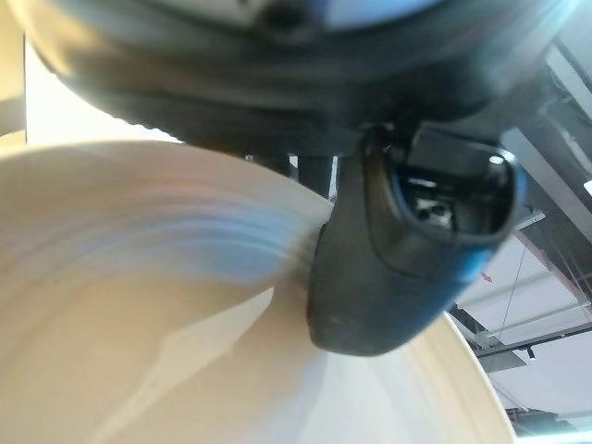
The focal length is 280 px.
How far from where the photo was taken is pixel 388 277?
0.061 meters

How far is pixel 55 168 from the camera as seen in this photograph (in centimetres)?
7.2

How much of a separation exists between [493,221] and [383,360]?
0.073 meters

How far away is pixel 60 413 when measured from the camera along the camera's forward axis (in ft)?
0.257

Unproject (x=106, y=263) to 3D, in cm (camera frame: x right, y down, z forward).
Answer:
(-6.4, 0.9, 9.1)

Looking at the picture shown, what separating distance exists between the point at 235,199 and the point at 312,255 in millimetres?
31

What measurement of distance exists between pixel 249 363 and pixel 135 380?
0.035 meters

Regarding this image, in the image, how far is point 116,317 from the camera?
0.299ft

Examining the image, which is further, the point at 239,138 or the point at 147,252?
the point at 147,252

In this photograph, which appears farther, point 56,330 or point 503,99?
point 56,330

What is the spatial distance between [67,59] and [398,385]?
134mm

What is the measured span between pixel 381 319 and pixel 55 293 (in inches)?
3.73

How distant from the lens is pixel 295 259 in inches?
3.91

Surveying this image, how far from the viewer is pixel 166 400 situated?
0.290 ft

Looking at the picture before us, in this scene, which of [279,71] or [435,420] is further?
[435,420]

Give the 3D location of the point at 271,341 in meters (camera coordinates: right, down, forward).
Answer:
(-0.013, 0.038, 0.101)

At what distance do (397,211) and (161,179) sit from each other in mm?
69

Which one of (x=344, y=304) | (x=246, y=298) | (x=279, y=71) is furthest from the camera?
(x=246, y=298)

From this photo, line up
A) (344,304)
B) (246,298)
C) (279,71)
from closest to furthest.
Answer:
(279,71) < (344,304) < (246,298)

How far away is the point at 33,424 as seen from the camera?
0.075 m

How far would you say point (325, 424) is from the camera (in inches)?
3.82

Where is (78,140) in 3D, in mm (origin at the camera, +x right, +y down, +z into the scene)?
(-59, -24, 72)

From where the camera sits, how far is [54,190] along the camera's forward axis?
0.244ft
